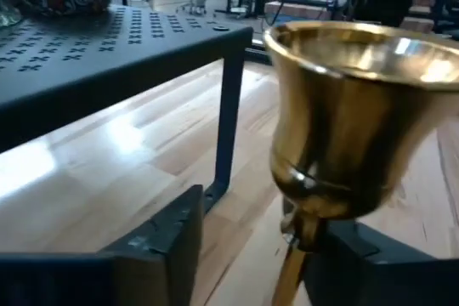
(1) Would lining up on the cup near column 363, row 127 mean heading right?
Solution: yes
